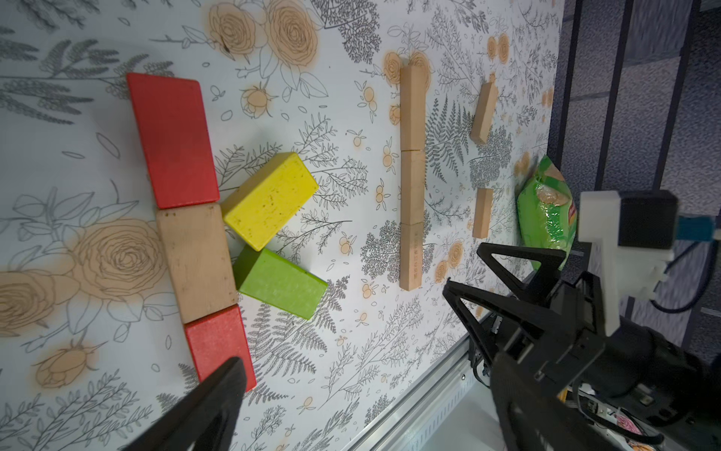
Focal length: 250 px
Give me the in-plane correction for aiming the gripper at the yellow block at (271, 196). Roughly is fine. Use a full sentence.
The alignment correction needed for the yellow block at (271, 196) in the gripper's own frame is 0.06 meters to the left and 0.03 meters up.
lateral/vertical alignment correction for the red block at (166, 99)
Roughly is fine. Use a full sentence.
To line the gripper up with the red block at (166, 99), it should move 0.09 meters to the left and 0.08 meters up.
Say whether the plain tan rectangular wooden block at (191, 229) is left of the gripper.
Yes.
How big is the sideways gap from the hand to the green block at (269, 277), and which way? Roughly is fine. Use a full sentence.
The lateral shift required before the jaws line up with the green block at (269, 277) is 0.06 meters to the left.
